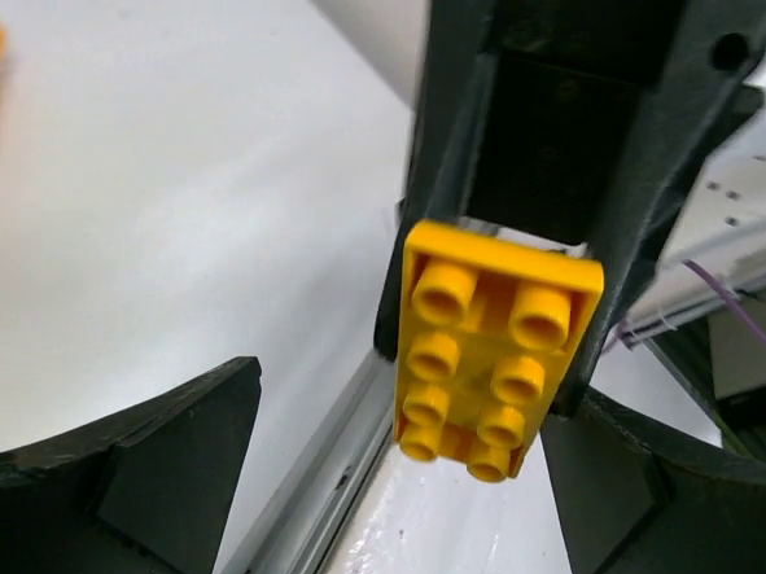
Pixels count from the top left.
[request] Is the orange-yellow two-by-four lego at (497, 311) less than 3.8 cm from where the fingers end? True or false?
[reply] False.
